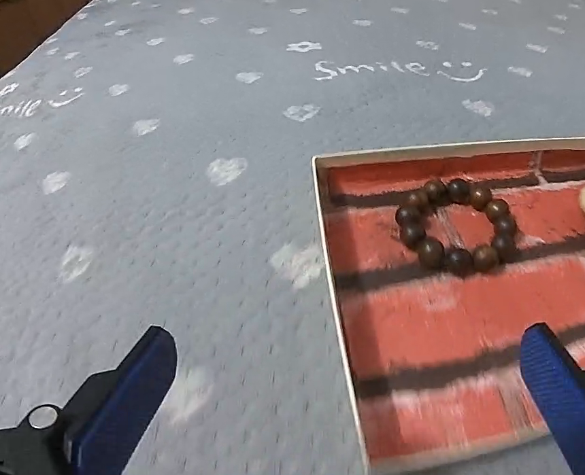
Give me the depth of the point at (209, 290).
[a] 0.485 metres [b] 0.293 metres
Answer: b
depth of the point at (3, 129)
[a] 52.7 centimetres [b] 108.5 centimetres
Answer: a
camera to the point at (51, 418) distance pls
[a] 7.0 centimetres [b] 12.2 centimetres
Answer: a
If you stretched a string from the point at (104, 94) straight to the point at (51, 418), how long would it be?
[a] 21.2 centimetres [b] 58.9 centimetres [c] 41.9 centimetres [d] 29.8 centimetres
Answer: b
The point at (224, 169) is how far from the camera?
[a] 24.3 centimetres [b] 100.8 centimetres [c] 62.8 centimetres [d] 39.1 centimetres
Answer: d
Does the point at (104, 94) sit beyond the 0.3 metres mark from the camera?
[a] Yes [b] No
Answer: a
